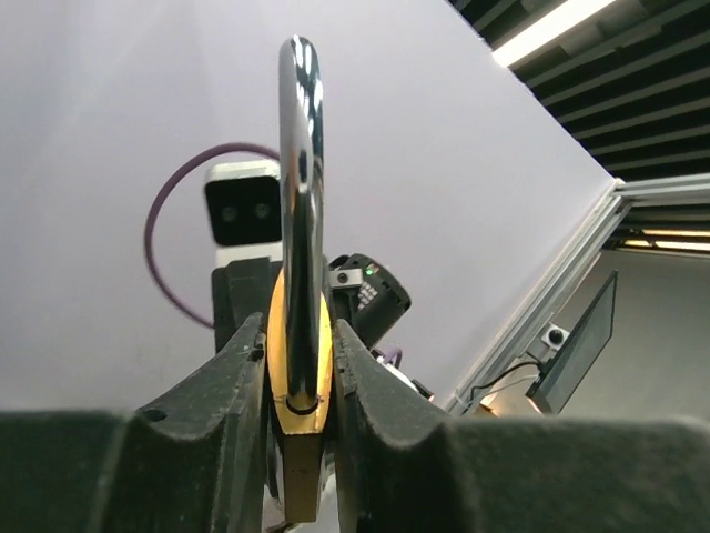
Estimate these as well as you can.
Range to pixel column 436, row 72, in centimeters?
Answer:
79.7cm
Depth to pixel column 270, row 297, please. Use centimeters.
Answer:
22.6cm
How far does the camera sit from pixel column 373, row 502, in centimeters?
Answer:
6.9cm
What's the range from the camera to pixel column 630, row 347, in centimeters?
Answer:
340.6cm
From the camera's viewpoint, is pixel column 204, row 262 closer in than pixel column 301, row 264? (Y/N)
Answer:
N
